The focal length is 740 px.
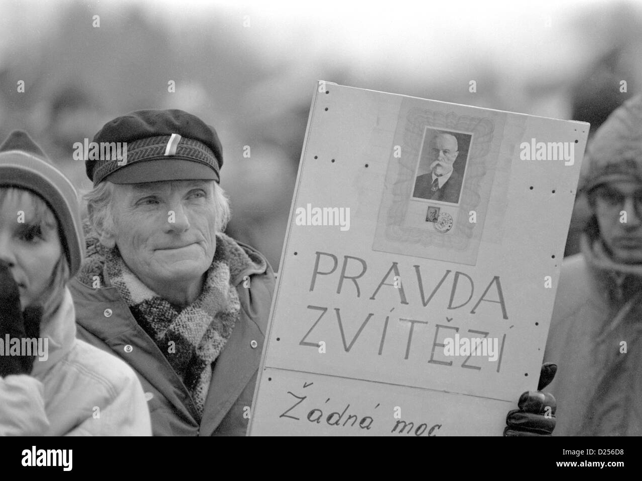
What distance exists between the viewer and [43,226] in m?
2.69

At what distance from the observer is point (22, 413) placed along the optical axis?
2.63 metres

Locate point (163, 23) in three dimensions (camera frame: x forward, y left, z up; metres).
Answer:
(2.80, 0.59, 0.82)

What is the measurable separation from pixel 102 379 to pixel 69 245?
0.51 metres

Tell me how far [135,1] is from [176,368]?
54.3 inches

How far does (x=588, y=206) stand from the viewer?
3.02 metres

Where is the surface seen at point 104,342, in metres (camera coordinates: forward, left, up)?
(2.73, 0.79, -0.38)

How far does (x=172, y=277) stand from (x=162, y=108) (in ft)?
2.09

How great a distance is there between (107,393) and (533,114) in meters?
1.94

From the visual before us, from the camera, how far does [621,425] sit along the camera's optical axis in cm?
300

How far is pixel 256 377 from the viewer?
2.81 meters

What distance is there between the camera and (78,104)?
2744 mm

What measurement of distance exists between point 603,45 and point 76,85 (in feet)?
6.75

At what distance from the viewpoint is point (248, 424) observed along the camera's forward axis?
2749 mm

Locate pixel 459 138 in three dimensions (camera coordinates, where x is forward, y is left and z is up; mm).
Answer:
(2768, -516, 381)

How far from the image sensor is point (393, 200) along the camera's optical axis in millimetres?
2744

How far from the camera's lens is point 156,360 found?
2.72 meters

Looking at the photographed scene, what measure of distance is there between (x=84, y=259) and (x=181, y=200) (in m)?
0.42
